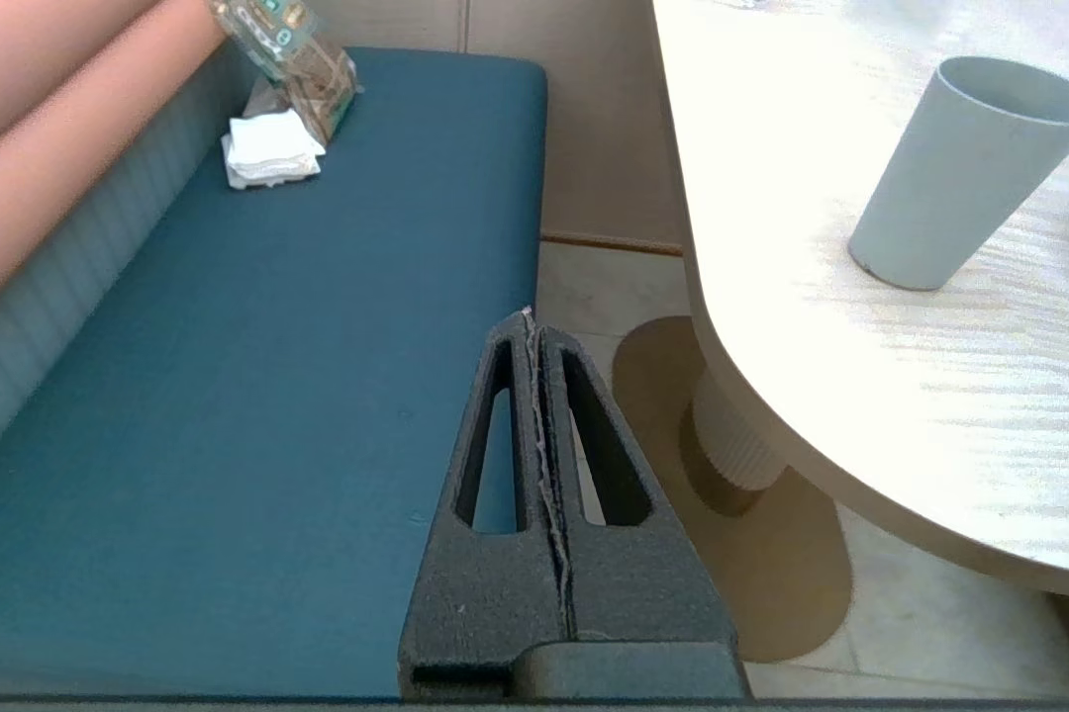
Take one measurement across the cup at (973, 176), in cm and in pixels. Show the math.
True size ≈ 7.3 cm
Endpoints: (911, 116), (1011, 213)
Apparent size = √((1011 - 911)² + (213 - 116)²) = 139 px
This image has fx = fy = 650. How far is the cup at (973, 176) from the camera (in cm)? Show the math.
Depth = focal length · true size / apparent size = 650 · 7.3 / 139 = 34.1 cm
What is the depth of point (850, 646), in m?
1.03
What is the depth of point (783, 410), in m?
0.32
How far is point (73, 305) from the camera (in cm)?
76.4
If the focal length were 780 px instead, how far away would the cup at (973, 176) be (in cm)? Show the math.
Depth = focal length · true size / apparent size = 780 · 7.3 / 139 = 41.0 cm
